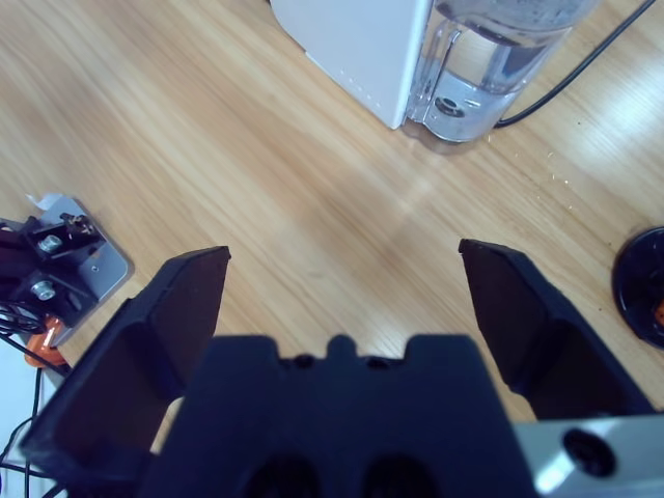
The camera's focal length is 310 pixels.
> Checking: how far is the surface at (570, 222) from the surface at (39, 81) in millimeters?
577 mm
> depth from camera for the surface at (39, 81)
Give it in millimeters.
331 mm
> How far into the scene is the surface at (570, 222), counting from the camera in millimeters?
281 mm
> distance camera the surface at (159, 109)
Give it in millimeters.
317 mm
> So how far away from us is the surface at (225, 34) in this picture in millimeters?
324 mm
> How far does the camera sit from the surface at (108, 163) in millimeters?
313 mm
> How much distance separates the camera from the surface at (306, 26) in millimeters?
276 mm
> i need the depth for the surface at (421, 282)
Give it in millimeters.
281 mm
